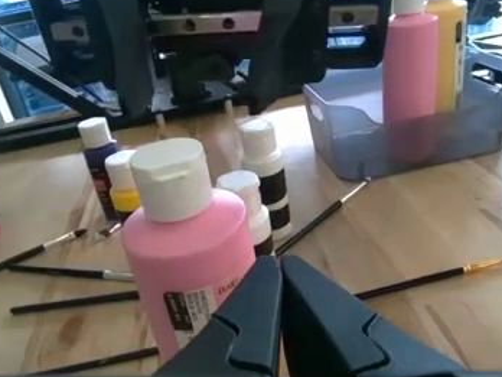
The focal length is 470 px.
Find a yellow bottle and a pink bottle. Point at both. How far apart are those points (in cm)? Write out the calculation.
Yellow bottle: at (445, 6), depth ≈ 43.9 cm
Pink bottle: at (189, 249), depth ≈ 16.3 cm
Gap in the image plane ≈ 28.6 cm
Depth gap = 43.9 - 16.3 = 27.6 cm
Straight-line distance = √(gap in the image plane² + depth gap²) = √(28.6² + 27.6²) = 39.7 cm
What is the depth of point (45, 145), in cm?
72.6
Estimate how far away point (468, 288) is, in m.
0.312
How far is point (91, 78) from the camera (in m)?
0.269
